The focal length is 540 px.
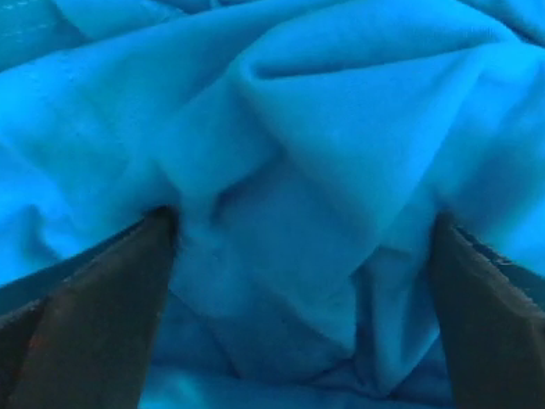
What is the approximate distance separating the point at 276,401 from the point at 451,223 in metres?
0.065

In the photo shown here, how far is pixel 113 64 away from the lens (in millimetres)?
109

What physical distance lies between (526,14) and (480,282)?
0.203 feet

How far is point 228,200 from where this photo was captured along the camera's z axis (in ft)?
0.423

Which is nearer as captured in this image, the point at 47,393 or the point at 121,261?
the point at 47,393

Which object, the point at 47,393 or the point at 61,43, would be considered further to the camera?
the point at 61,43

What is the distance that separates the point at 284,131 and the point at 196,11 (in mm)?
30

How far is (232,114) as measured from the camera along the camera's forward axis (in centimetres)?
11.5

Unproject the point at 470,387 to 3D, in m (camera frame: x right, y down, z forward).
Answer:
(0.040, 0.037, 0.110)

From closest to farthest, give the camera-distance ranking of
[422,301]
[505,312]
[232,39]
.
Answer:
[505,312] < [232,39] < [422,301]

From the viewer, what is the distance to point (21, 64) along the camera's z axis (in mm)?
109

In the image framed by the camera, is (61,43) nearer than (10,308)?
No

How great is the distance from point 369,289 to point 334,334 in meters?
0.015

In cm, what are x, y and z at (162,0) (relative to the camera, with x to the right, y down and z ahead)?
(-2.2, -4.1, 10.7)

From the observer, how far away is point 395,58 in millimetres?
113

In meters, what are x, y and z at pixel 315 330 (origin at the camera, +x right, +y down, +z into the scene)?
(0.011, 0.032, 0.140)

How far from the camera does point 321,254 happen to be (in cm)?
12.9

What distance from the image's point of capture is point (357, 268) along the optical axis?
135mm

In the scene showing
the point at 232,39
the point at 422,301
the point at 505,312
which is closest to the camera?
the point at 505,312

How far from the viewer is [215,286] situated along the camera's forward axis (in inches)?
5.45

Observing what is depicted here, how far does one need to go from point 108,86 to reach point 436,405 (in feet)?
0.377

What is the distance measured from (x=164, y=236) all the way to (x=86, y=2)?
0.060 metres

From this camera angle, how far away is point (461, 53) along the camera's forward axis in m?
0.110
